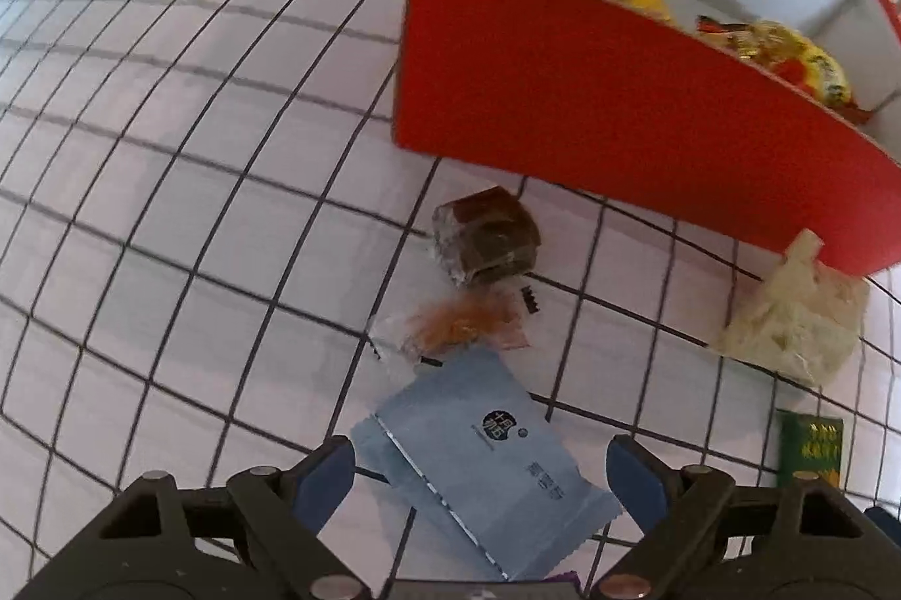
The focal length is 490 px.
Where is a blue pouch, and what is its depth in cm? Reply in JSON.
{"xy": [466, 446], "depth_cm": 16.5}
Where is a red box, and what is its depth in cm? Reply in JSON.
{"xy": [528, 73], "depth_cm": 14.1}
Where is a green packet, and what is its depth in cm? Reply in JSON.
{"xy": [809, 440], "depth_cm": 19.6}
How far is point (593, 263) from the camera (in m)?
0.206
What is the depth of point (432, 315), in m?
0.182
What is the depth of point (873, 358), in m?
0.236
